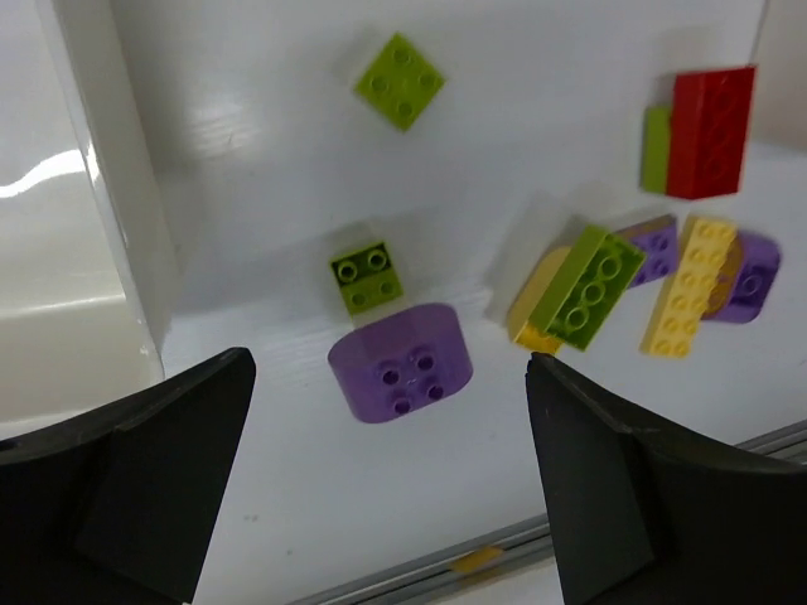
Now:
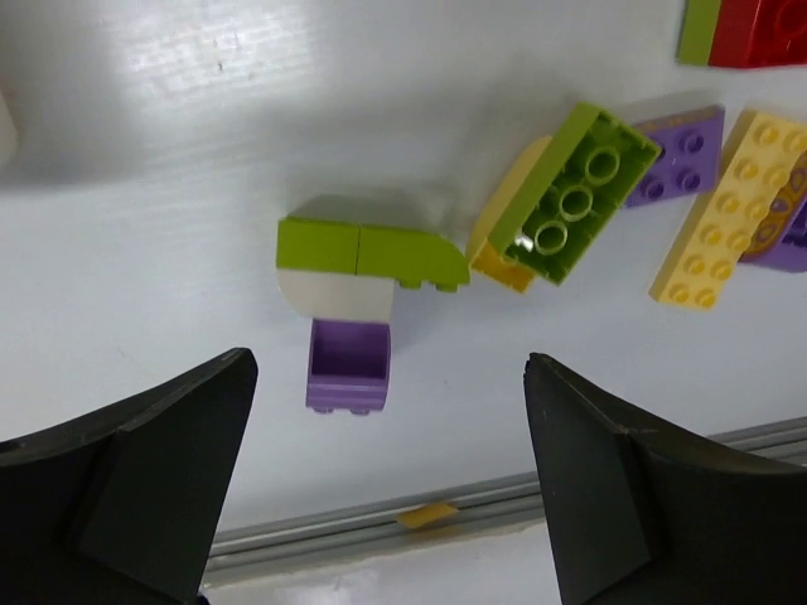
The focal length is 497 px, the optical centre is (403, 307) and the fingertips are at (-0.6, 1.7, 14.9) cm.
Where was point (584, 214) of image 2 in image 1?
[598, 301]
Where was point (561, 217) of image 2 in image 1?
[583, 304]
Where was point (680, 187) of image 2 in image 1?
[656, 273]
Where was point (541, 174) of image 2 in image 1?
[567, 275]
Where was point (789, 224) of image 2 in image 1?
[732, 291]
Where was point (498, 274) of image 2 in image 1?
[536, 345]
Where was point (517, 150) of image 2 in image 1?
[540, 255]
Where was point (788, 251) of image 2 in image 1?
[734, 309]
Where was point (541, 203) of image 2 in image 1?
[571, 295]
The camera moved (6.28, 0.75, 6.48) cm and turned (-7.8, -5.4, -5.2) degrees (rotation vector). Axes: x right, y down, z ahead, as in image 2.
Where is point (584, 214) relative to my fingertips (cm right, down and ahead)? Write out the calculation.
In image 1: (598, 301)
Lens distortion: small
Corrected for the turn = (598, 301) rotated by (7.8, 5.4, 5.2) degrees = (659, 252)
Shift in x = 659 - 584 = 75 px
Pixels from centre = 659 - 403 = 256 px
Depth = (focal length * move right - pixels from centre * move ahead) / shift = (497 * 6.28 - 256 * 6.48) / 75 = (3121.16 - 1658.88) / 75 = 1462.28 / 75 = 19.5 cm
Right of the camera = (x - centre x) * depth / focal length = (584 - 403) * 19.5 / 497 = 7.1 cm
Down from the camera = (y - centre y) * depth / focal length = (214 - 307) * 19.5 / 497 = -3.6 cm
Offset = (right, down, depth) - fingertips = (7.1, -3.6, 19.5) - (-0.6, 1.7, 14.9) = (7.7, -5.3, 4.6) cm
Is that point where the fingertips would close? no
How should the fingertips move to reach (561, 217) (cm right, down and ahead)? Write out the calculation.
In image 1: (583, 304)
Lens distortion: small
Corrected for the turn = (583, 304) rotated by (7.8, 5.4, 5.2) degrees = (642, 254)
Shift in x = 642 - 561 = 81 px
Pixels from centre = 642 - 403 = 239 px
Depth = (focal length * move right - pixels from centre * move ahead) / shift = (497 * 6.28 - 239 * 6.48) / 81 = (3121.16 - 1548.72) / 81 = 1572.44 / 81 = 19.4 cm
Right of the camera = (x - centre x) * depth / focal length = (561 - 403) * 19.4 / 497 = 6.2 cm
Down from the camera = (y - centre y) * depth / focal length = (217 - 307) * 19.4 / 497 = -3.5 cm
Offset = (right, down, depth) - fingertips = (6.2, -3.5, 19.4) - (-0.6, 1.7, 14.9) = (6.8, -5.2, 4.5) cm
Is that point where the fingertips would close? no
